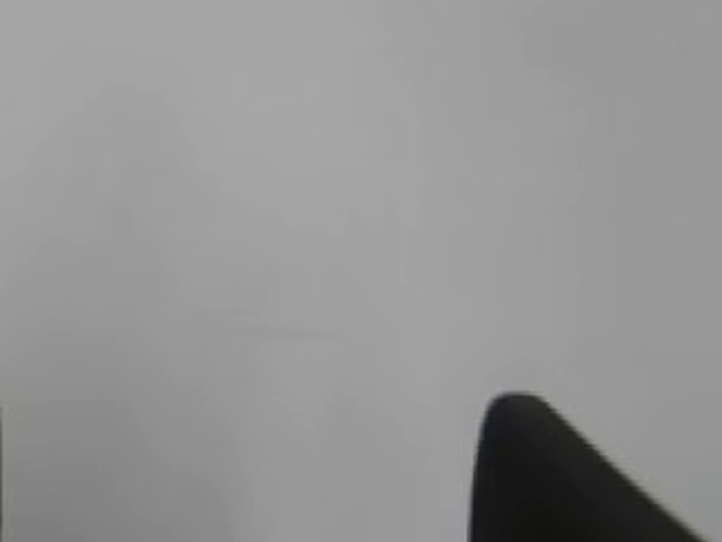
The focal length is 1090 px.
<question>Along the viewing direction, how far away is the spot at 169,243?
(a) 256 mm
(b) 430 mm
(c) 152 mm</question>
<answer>b</answer>
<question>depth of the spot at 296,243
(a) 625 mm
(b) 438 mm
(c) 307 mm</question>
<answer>b</answer>
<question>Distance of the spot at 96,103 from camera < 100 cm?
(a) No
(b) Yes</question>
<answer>b</answer>
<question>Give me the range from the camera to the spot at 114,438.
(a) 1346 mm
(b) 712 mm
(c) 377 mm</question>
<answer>c</answer>
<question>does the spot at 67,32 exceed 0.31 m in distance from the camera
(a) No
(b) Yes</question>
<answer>b</answer>
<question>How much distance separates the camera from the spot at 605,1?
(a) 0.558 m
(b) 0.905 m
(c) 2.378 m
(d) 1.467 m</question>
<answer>a</answer>
